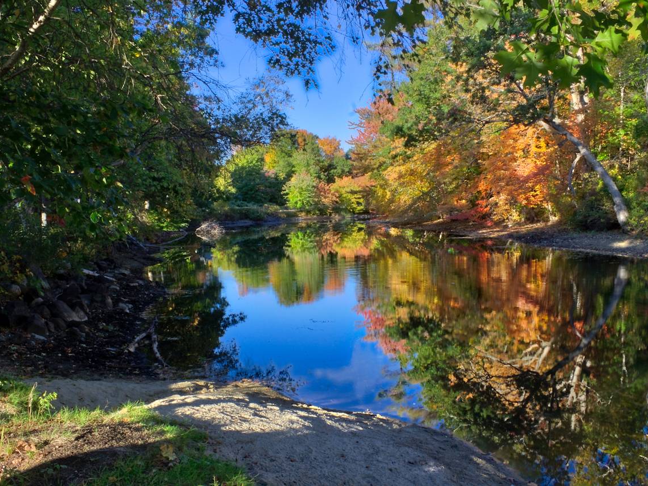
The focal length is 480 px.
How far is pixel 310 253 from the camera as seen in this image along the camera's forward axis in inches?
943

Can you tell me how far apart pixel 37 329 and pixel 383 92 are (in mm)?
7257

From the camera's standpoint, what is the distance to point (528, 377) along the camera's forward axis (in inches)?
295

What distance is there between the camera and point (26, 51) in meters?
5.35

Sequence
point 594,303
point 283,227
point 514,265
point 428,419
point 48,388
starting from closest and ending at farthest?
point 48,388 → point 428,419 → point 594,303 → point 514,265 → point 283,227

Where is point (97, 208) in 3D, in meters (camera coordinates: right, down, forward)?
(-1.81, -0.28, 3.81)

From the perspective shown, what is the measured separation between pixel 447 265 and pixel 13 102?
16365mm

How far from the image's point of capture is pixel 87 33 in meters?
6.65

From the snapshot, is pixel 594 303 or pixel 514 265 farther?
pixel 514 265

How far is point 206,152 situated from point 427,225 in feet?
109

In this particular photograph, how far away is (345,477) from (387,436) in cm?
149

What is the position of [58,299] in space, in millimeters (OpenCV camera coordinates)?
(-5835, 1254, 10470)

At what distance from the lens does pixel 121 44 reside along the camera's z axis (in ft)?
18.9

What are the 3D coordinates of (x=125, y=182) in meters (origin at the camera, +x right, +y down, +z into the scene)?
(-3.96, -1.21, 9.54)

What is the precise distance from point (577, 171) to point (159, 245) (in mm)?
22758

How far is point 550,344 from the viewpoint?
8971mm

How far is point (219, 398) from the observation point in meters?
5.54

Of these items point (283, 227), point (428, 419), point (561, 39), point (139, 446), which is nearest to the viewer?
point (561, 39)

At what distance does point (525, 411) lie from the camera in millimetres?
6359

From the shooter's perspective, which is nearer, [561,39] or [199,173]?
[561,39]

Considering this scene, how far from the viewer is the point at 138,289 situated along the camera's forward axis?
48.6ft

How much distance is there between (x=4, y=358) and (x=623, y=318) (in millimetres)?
11565

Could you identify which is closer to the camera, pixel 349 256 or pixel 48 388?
pixel 48 388
